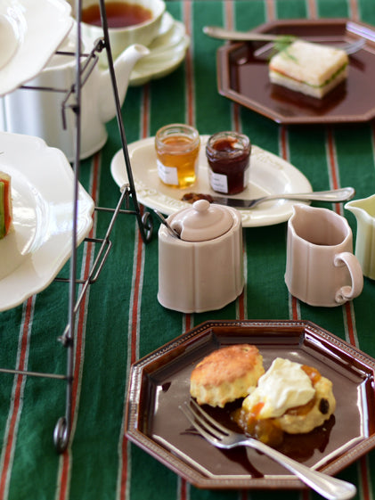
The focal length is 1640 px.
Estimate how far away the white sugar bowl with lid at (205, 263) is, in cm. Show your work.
Opposite edges: (202, 199), (202, 312)
True size ≈ 9.7 cm
Apparent size = 312 − 199 = 113 px
Distance = focal length × true size / apparent size = 1640 × 9.7 / 113 = 140.8 cm
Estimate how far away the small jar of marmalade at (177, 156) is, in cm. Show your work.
Opposite edges: (179, 123), (179, 188)
True size ≈ 6.2 cm
Apparent size = 188 − 123 = 65 px
Distance = focal length × true size / apparent size = 1640 × 6.2 / 65 = 156.4 cm
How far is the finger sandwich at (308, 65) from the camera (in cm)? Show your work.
Opposite edges: (272, 56), (345, 79)
True size ≈ 7.9 cm
Apparent size = √((345 − 272)² + (79 − 56)²) = 77 px
Distance = focal length × true size / apparent size = 1640 × 7.9 / 77 = 168.3 cm
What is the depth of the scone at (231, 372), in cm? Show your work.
Opposite edges: (191, 372), (264, 372)
True size ≈ 5.8 cm
Apparent size = 264 − 191 = 73 px
Distance = focal length × true size / apparent size = 1640 × 5.8 / 73 = 130.3 cm
